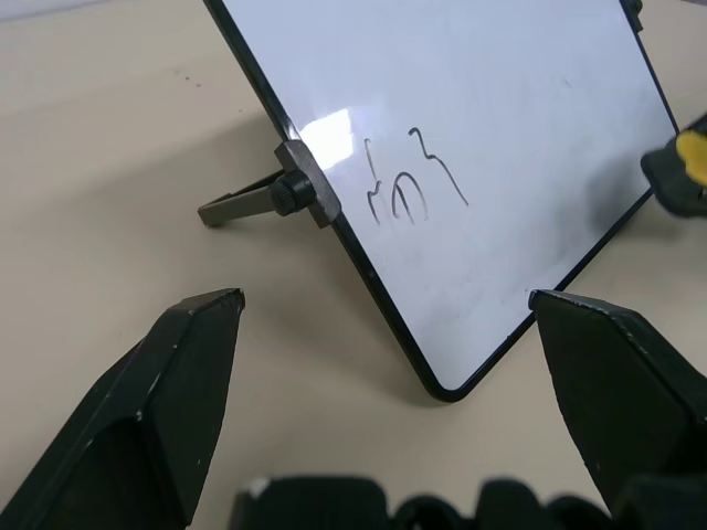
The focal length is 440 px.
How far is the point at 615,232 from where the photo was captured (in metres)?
0.234

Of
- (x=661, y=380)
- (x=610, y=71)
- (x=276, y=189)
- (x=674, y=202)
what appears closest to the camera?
(x=661, y=380)

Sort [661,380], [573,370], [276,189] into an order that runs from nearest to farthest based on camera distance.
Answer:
[661,380] < [573,370] < [276,189]

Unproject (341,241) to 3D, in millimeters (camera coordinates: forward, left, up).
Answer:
(152, 4, 9)

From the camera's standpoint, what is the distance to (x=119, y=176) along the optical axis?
0.238 meters

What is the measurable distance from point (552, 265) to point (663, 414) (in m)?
0.151

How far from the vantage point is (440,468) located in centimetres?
15.7

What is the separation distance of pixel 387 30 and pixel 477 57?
0.050 meters

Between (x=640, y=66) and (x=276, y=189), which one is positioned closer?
(x=276, y=189)

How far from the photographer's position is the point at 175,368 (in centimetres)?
6.5

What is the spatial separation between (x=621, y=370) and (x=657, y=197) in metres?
0.158

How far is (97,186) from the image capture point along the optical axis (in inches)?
9.14

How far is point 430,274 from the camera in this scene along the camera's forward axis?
0.167 meters

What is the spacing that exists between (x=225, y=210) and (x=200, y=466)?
0.132 m

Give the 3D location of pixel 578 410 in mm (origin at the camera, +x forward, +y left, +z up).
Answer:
(84, -44, -28)

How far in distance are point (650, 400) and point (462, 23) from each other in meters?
0.187

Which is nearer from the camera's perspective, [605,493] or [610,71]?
[605,493]

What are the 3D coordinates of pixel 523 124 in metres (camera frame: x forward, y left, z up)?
(0.208, -0.082, 0.069)

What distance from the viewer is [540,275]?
0.651ft

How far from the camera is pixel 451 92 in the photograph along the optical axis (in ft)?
0.614

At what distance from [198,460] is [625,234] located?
248 mm

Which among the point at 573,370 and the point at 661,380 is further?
the point at 573,370

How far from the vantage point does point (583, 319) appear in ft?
0.272
